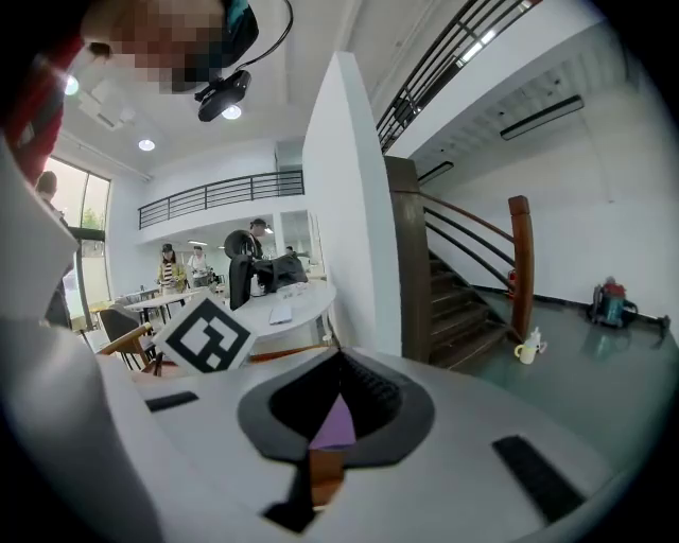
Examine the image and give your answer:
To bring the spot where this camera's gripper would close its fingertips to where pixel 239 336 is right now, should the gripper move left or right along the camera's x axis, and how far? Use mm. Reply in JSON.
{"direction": "left", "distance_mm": 77}

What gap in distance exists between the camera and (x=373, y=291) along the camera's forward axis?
53.3cm

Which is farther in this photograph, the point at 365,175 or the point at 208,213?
the point at 208,213

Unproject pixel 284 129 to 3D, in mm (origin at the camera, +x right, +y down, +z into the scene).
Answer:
(-1682, -4266, 3870)

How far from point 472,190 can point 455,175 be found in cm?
45.3

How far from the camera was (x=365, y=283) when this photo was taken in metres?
0.595

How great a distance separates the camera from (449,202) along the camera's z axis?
257.9 cm

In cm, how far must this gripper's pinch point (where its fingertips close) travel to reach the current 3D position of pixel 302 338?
50.6

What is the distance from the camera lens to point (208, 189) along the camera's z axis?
360.2 cm

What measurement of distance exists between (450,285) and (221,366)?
189.6 cm

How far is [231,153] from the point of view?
3.650 m

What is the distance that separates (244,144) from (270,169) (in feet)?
4.072

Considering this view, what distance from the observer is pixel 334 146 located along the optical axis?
0.732m

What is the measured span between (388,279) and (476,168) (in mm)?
2985

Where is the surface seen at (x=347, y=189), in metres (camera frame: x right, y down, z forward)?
(0.033, -0.343, 0.649)

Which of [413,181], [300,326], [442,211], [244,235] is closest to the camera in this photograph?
[300,326]

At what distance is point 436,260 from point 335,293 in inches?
58.76

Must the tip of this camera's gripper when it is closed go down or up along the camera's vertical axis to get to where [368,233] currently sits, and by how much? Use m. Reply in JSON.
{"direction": "up", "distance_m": 0.169}

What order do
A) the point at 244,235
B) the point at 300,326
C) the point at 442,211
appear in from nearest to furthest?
the point at 300,326
the point at 244,235
the point at 442,211

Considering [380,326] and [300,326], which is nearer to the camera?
[300,326]

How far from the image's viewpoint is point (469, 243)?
2282 millimetres

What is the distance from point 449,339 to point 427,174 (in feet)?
9.004

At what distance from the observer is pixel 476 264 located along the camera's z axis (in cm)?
230.9

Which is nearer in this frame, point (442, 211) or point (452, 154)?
point (452, 154)

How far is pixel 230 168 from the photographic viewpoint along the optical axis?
3.702 metres

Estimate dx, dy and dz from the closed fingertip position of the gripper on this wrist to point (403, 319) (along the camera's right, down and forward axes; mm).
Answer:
(244, 136, 454)

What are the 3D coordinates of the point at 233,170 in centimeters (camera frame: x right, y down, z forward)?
(-306.9, -287.0, 373.2)
